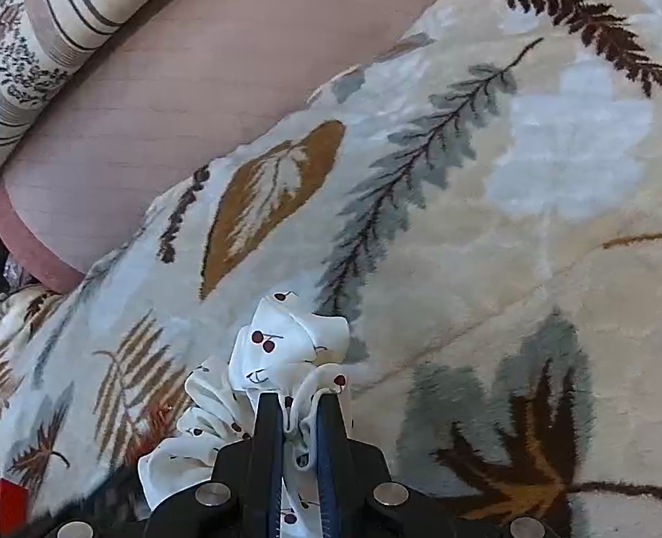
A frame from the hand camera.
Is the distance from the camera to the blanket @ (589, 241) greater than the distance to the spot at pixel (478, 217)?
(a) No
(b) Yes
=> (a)
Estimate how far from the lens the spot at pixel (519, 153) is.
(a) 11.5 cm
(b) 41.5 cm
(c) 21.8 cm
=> (c)
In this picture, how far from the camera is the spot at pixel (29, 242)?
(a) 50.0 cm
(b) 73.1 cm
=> (a)
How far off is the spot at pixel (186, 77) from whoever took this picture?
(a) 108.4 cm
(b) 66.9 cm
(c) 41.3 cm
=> (c)
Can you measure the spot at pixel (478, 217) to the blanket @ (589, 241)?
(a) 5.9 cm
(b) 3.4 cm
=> (a)
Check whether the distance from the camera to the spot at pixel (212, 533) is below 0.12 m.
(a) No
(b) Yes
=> (b)
